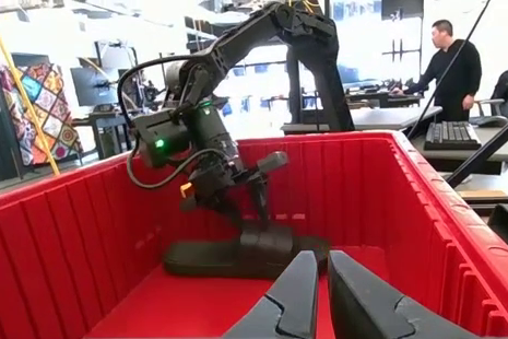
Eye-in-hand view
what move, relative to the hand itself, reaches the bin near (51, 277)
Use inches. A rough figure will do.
From the current fingertip position, the bin near (51, 277) is reached by moving 11in to the left, 7in down and 10in forward.
